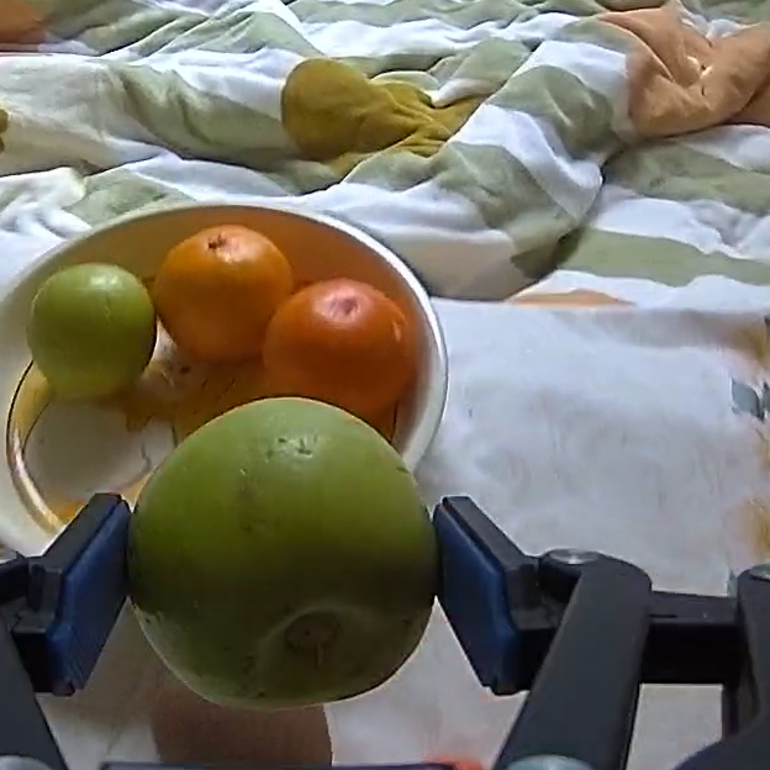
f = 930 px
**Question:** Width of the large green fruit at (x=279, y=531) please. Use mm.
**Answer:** about 43 mm

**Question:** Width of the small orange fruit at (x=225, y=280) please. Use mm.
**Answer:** about 51 mm

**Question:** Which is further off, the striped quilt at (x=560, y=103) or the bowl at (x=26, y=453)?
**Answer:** the striped quilt

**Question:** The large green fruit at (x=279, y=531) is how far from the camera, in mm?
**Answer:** about 120 mm

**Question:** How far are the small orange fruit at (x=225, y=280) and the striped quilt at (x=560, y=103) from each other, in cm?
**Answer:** about 48.7 cm

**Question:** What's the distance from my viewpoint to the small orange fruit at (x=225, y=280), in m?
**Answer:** about 0.366 m

